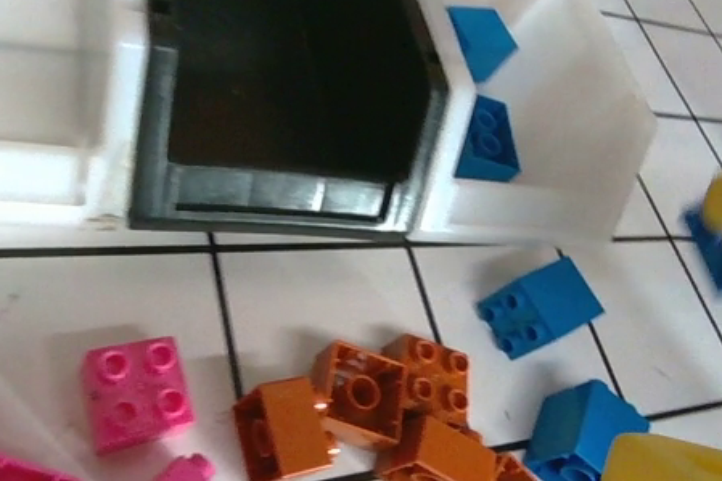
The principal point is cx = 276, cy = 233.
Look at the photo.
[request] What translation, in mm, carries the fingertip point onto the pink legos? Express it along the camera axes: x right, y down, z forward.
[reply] [-47, 19, 117]
